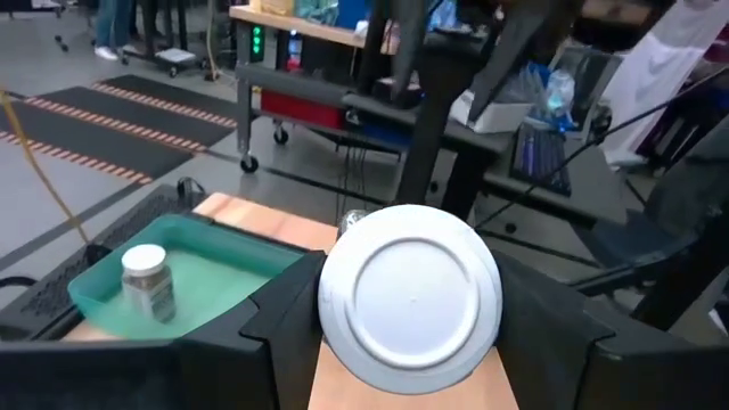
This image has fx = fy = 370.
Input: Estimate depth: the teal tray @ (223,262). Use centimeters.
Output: Approximately 60.2 cm.
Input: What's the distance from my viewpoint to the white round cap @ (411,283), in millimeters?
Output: About 87 mm from the camera.
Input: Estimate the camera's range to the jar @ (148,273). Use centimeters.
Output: 43.3 cm or so.
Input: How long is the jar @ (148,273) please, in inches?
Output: My estimate is 3.6 in.
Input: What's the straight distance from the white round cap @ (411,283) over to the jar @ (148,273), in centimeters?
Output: My estimate is 44.3 cm.
